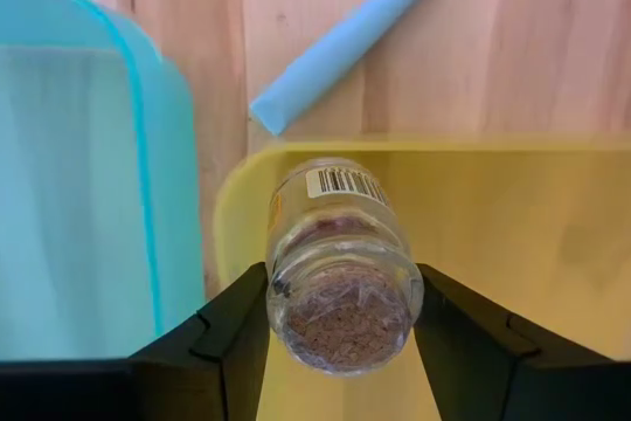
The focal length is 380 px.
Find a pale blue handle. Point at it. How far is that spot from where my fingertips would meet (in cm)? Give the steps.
Where the fingertips would meet: at (343, 280), depth ~ 11.0 cm
Pale blue handle: at (323, 59), depth ~ 13.5 cm
Forward = object depth - fingertip depth = 13.5 - 11.0 = 2.5 cm
Right of the fingertips ~ -0.5 cm
Down from the fingertips ~ -7.4 cm
Total distance = sqrt(forward**2 + right**2 + down**2) = sqrt(2.5**2 + (-0.5)**2 + (-7.4)**2) = 7.8 cm
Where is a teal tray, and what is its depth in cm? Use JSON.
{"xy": [42, 176], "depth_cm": 14.9}
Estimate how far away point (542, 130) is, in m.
0.151
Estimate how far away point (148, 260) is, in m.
0.163
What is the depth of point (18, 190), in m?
0.151
